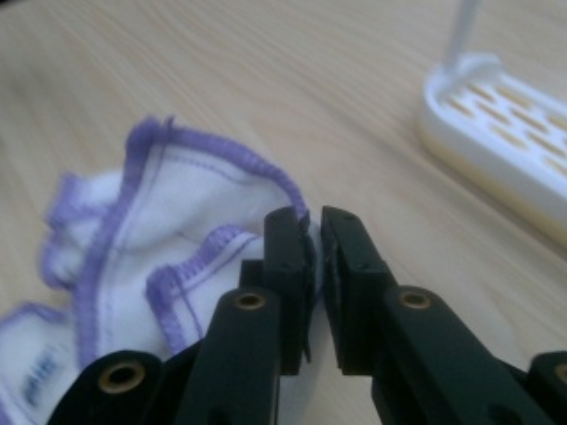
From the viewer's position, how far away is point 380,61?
264 mm

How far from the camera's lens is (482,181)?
0.20 m

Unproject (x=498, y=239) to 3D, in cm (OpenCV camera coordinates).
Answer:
(10.3, 1.3, 18.6)

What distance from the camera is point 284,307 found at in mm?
74

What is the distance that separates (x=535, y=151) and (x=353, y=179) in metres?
0.09

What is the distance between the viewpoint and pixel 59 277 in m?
0.16

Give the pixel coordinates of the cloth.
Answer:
(163, 195)

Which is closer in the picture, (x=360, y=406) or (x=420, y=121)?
(x=360, y=406)

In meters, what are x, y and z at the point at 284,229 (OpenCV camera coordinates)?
(0.000, 0.004, 0.093)

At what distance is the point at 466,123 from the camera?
0.690 ft

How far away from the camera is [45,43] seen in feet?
0.99

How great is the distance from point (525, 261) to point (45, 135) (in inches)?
11.21

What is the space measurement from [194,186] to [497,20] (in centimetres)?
25.5

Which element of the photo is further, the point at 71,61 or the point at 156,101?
the point at 71,61

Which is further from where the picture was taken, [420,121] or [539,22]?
[539,22]

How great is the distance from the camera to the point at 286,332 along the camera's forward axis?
0.07 m

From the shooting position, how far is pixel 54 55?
293 mm

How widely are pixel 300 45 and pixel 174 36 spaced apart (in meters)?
0.10
